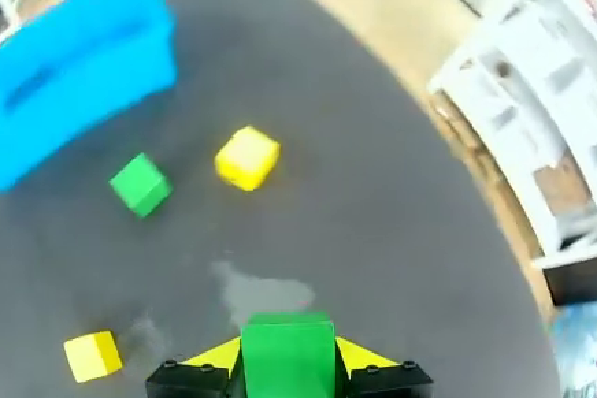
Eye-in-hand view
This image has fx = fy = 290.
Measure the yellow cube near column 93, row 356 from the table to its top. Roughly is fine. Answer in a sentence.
I'd say 1 inch.

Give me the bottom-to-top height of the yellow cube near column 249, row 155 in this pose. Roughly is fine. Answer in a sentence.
I'd say 1 inch.

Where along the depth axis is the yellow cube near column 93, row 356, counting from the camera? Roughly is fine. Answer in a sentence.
It's about 6 inches away.

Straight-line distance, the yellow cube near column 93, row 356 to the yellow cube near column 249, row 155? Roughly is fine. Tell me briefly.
Approximately 7 inches.

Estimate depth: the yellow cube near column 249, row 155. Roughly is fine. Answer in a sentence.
That's 8 inches.

